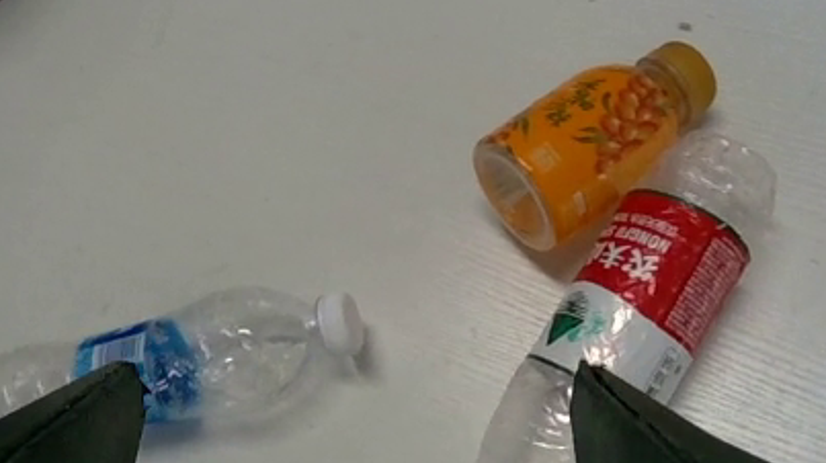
If you start at the red-and-white label and move toward the orange juice bottle in the picture, do you go down or up? Up.
Is the red-and-white label to the right of the gripper? (Y/N) Y.
Without moving the gripper, would the orange juice bottle need to be moved left to get in line with it? (Y/N) Y.
Is 10 inches of forward travel enough to carry the fingertips beyond the point where they line up with the red-and-white label? (Y/N) Y.
